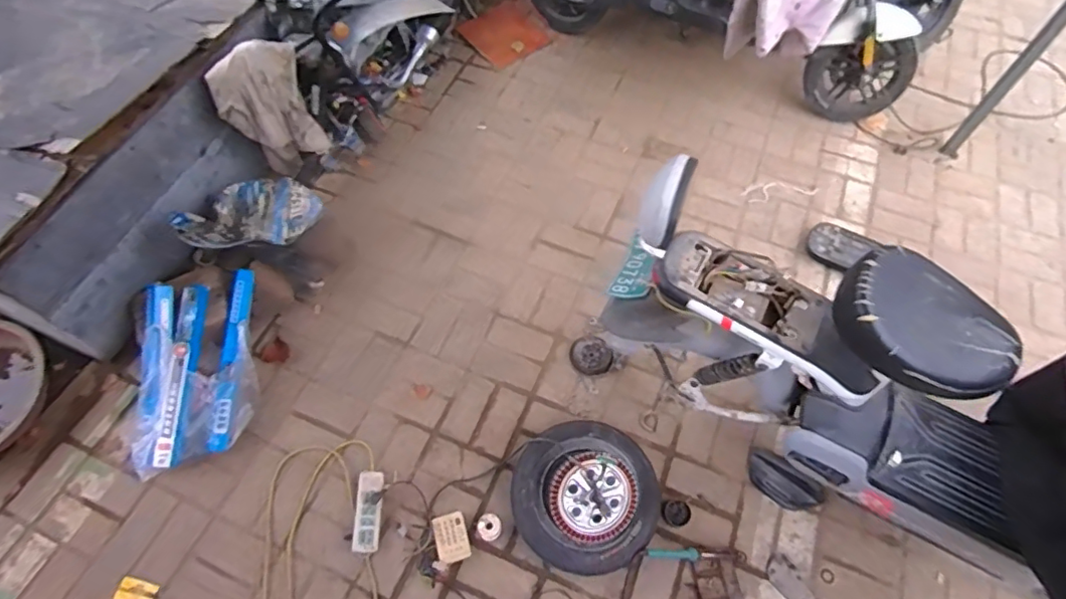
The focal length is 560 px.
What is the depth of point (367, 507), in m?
1.333
